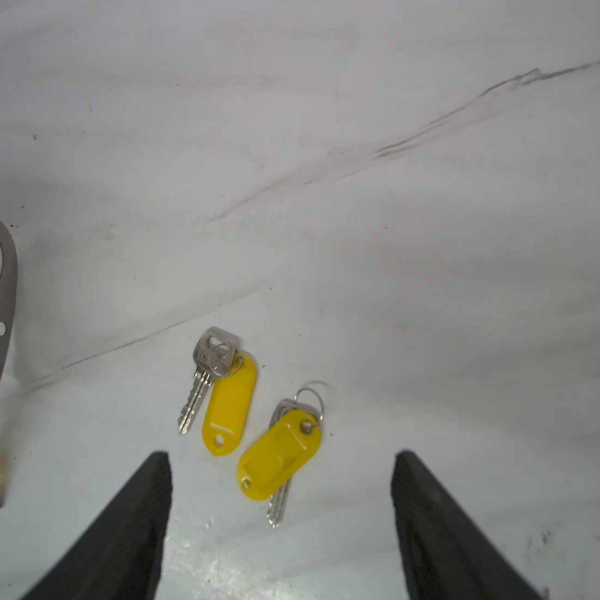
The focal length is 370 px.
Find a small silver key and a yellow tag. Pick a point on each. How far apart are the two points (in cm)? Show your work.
Small silver key: pixel (213, 351), depth ≈ 20.5 cm
Yellow tag: pixel (232, 392), depth ≈ 19.6 cm
Difference across the image ≈ 2.2 cm
Depth difference = 20.5 - 19.6 = 0.9 cm
Total distance = √(difference across the image² + depth difference²) = √(2.2² + 0.9²) = 2.4 cm
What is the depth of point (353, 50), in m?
0.23
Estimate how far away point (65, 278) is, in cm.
24.1
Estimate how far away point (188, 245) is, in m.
0.23
